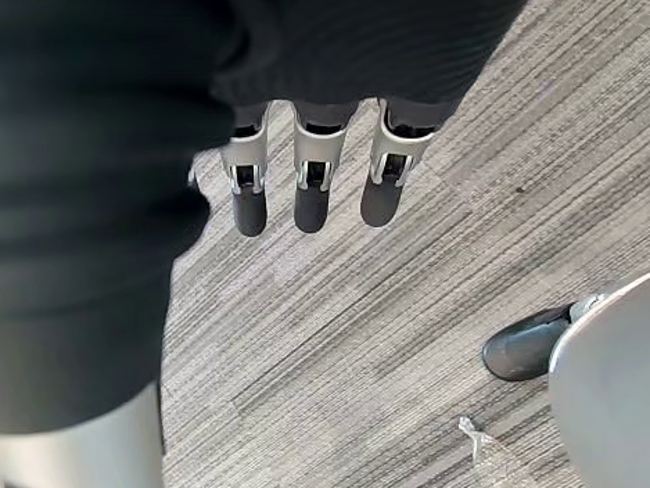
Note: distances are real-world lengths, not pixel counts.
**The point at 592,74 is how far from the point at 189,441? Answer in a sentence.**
Taking depth into account, the point at 189,441 and the point at 592,74 are 76.7cm apart.

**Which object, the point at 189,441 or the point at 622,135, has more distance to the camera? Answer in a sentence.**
Of the point at 189,441 and the point at 622,135, the one with the larger depth is the point at 189,441.

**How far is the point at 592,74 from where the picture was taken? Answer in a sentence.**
Along the camera's viewing axis, the point at 592,74 is 54.6cm out.

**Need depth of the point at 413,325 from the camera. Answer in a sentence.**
Relative to the camera, the point at 413,325 sits at a depth of 58.7cm.

